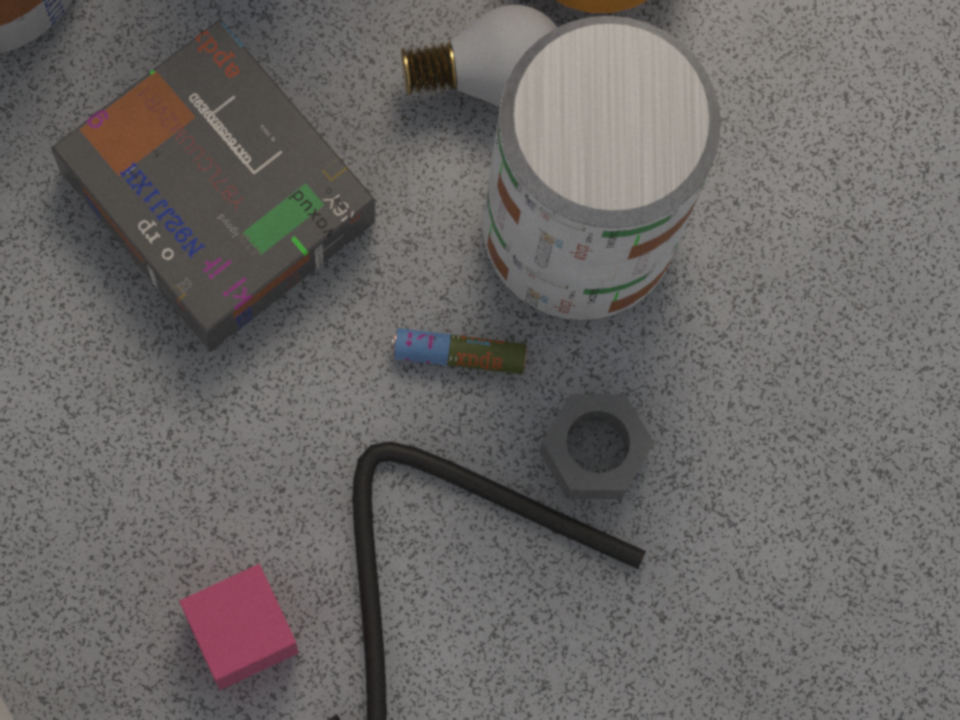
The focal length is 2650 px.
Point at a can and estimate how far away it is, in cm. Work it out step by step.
Location: (597, 165)
Opposite edges: (497, 126), (692, 209)
Span in pixels = √((692 - 497)² + (209 - 126)²) = 212 px
Real span ≈ 6.5 cm
Depth = focal length · real span / span in pixels = 2650 · 6.5 / 212 = 81.2 cm
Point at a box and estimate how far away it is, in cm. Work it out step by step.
Location: (215, 184)
Opposite edges: (133, 84), (298, 282)
Span in pixels = √((298 - 133)² + (282 - 84)²) = 258 px
Real span ≈ 8.5 cm
Depth = focal length · real span / span in pixels = 2650 · 8.5 / 258 = 87.3 cm
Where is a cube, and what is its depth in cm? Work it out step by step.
Location: (239, 626)
Opposite edges: (218, 582), (259, 670)
Span in pixels = √((259 - 218)² + (670 - 582)²) = 97 px
Real span ≈ 3.1 cm
Depth = focal length · real span / span in pixels = 2650 · 3.1 / 97 = 84.7 cm
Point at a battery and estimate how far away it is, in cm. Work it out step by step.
Location: (459, 351)
Opposite edges: (391, 342), (525, 359)
Span in pixels = √((525 - 391)² + (359 - 342)²) = 135 px
Real span ≈ 4.5 cm
Depth = focal length · real span / span in pixels = 2650 · 4.5 / 135 = 88.3 cm
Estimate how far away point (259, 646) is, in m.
0.837
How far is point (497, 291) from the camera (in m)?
0.896
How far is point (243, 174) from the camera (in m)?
0.872
